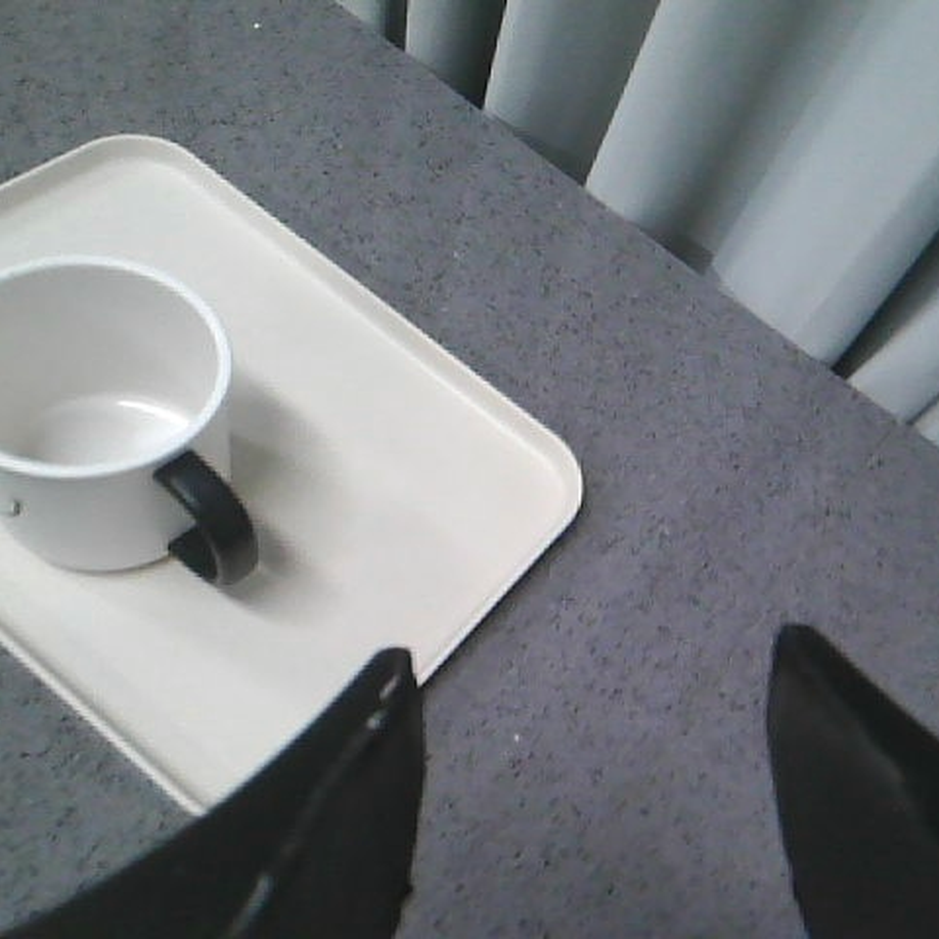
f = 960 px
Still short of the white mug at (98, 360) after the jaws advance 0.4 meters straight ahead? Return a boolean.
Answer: false
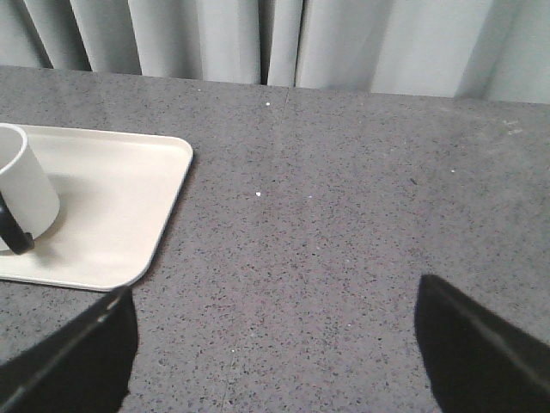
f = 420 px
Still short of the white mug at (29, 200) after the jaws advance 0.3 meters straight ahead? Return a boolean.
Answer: false
